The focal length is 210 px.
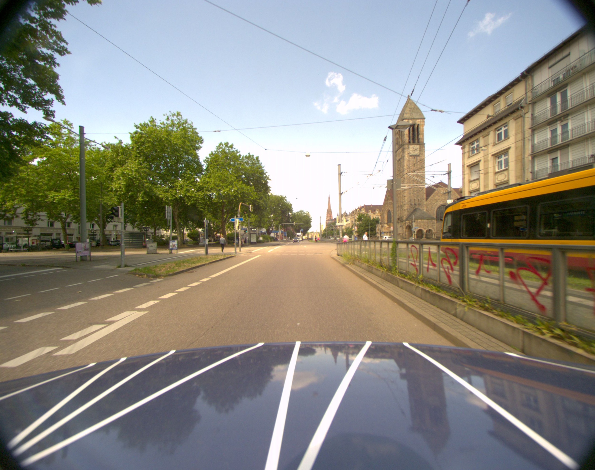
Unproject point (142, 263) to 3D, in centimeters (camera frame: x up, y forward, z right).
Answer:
(-168, 1342, -1004)

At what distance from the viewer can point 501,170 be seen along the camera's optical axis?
24.9 m

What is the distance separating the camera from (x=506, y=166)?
27.2 metres

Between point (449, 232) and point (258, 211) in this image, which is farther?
point (258, 211)

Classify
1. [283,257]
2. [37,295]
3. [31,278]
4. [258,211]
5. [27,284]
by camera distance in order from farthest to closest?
[258,211]
[283,257]
[31,278]
[27,284]
[37,295]

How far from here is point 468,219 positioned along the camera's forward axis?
34.8 feet

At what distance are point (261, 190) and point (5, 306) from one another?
37.1 meters

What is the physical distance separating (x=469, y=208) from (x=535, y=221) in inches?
124

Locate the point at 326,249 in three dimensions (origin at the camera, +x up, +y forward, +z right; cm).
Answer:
(-140, 2475, 334)

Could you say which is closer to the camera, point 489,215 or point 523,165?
point 489,215

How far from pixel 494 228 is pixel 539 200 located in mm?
1845

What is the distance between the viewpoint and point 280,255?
1834 cm

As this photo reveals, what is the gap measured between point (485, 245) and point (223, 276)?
11.8 metres

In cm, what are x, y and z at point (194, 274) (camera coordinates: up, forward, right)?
(-174, 977, -486)

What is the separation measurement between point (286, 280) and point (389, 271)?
3620 mm

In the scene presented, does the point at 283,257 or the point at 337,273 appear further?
the point at 283,257

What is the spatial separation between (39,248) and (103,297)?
46.7 meters

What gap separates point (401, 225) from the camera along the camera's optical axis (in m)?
72.7

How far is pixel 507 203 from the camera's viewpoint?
28.0 ft

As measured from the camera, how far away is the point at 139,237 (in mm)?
34399

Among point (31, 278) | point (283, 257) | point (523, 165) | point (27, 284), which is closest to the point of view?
point (27, 284)

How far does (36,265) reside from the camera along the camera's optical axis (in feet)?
44.8

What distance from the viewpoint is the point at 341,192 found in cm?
1870
